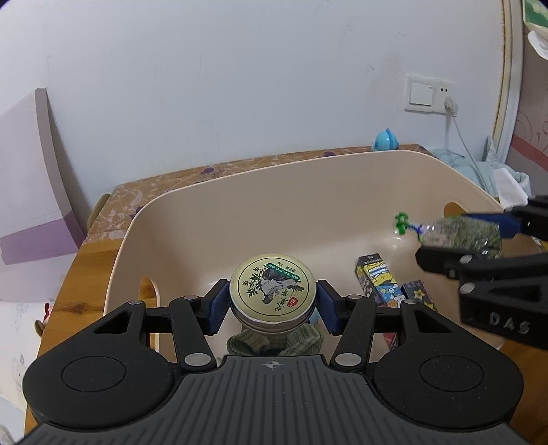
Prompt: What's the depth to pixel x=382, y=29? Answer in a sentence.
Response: By my estimate, pixel x=382, y=29 is 36.6 cm from the camera.

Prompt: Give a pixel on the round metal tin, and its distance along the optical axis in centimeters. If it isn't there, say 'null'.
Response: x=272, y=295, 13.1 cm

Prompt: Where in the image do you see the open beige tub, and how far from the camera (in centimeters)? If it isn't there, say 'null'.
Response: x=260, y=212, 24.1 cm

